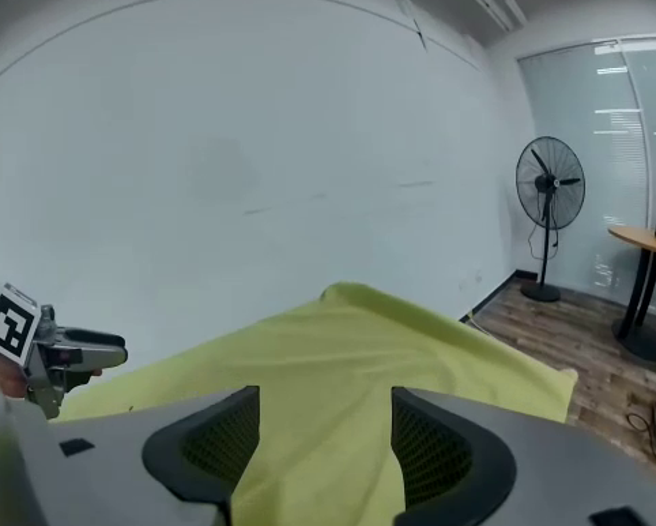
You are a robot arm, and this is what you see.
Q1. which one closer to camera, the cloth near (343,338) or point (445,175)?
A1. The cloth near (343,338).

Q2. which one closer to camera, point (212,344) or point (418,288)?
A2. Point (212,344).

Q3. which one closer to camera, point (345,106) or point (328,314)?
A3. Point (328,314).

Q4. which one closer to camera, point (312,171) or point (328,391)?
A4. Point (328,391).

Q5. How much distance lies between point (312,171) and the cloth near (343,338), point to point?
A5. Roughly 609 millimetres.

